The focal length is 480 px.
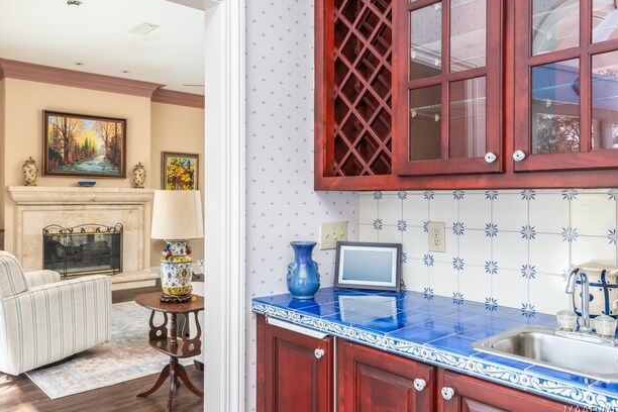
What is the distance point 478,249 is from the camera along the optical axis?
1794 millimetres

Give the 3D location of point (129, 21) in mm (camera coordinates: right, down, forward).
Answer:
(-1678, -1725, 4534)

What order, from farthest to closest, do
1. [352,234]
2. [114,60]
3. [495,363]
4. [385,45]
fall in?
[114,60], [352,234], [385,45], [495,363]

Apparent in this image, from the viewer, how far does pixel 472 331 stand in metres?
1.40

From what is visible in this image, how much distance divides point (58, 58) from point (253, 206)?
199 inches

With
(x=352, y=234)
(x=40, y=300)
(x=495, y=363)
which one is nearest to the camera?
(x=495, y=363)

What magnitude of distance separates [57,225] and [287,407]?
5651 millimetres

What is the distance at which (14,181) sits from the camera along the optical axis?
6025 mm

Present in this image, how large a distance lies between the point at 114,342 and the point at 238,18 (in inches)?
133

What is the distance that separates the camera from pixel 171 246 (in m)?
3.21

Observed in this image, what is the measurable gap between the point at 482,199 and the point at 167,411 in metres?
2.24

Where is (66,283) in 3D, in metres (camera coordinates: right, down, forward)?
(-1.86, 0.59, 3.69)

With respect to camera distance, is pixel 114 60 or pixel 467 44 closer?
pixel 467 44

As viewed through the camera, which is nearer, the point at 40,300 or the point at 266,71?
the point at 266,71

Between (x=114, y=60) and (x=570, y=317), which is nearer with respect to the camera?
(x=570, y=317)

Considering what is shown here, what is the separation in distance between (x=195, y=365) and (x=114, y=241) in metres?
3.85

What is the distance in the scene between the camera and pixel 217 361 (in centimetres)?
178

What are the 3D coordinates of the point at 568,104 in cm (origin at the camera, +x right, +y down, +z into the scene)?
(67, -26, 126)

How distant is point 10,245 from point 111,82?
8.21 feet

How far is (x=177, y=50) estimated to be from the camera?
545 centimetres

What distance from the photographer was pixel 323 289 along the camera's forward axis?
2046mm

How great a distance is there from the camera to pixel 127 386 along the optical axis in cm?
328

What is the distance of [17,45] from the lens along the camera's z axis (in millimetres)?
5267
